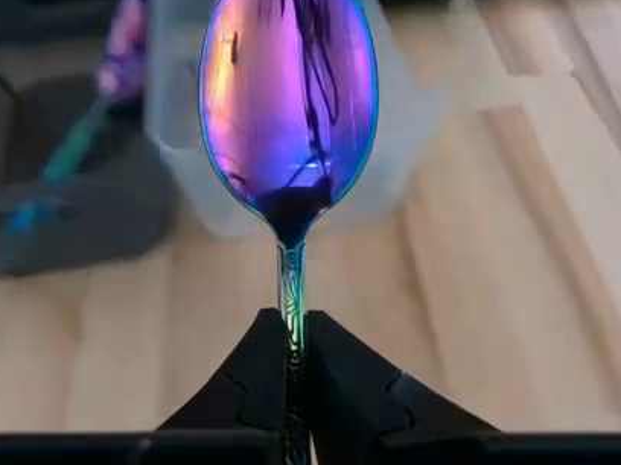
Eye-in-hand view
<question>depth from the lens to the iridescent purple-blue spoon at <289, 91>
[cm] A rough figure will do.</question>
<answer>about 11 centimetres</answer>
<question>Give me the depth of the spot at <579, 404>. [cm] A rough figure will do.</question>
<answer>about 24 centimetres</answer>
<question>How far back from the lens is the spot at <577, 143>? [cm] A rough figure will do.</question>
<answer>about 33 centimetres</answer>
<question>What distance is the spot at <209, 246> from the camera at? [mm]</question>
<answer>about 283 millimetres</answer>
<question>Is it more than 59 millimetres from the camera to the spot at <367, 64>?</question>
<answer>yep</answer>
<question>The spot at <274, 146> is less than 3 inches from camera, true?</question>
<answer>nope</answer>
